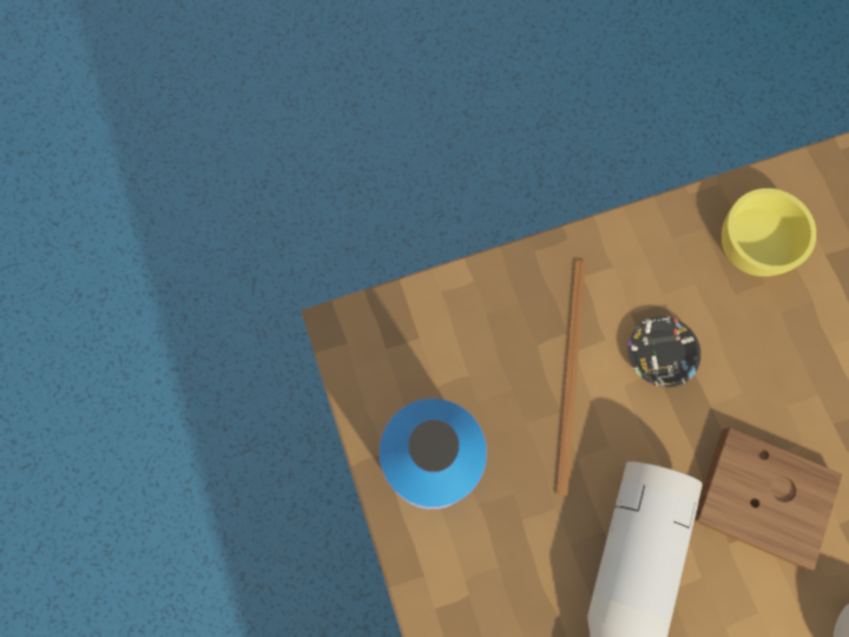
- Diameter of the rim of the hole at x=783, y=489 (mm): 19
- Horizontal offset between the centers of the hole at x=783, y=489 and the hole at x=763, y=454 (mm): 28
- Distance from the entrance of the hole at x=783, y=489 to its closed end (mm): 4
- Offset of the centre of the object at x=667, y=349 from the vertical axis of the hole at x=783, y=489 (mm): 131
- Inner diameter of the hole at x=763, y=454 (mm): 8
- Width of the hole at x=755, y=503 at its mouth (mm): 7
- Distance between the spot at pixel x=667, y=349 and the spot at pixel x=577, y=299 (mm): 81
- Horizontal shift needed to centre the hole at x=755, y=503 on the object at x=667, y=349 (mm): 128
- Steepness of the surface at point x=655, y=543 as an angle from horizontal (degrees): 4
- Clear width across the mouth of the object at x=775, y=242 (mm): 61
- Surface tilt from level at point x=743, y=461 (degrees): 0
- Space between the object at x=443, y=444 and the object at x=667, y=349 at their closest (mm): 138
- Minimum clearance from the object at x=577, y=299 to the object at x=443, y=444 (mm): 62
